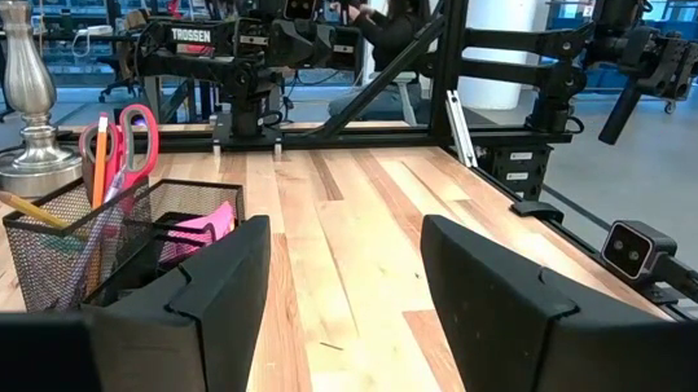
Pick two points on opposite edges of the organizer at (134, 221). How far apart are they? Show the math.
Physical span ≈ 22.3 cm
Opposite edges: (14, 263), (242, 203)
Apparent span = √((242 − 14)² + (263 − 203)²) = 236 px
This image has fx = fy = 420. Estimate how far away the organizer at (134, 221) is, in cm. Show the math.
Distance from the camera = focal length × physical span / apparent span = 420 × 22.3 / 236 = 39.7 cm
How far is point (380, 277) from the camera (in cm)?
40.7
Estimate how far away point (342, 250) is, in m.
0.454
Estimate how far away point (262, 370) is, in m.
0.300
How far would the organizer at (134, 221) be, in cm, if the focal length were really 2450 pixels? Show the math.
Distance from the camera = focal length × physical span / apparent span = 2450 × 22.3 / 236 = 231.5 cm
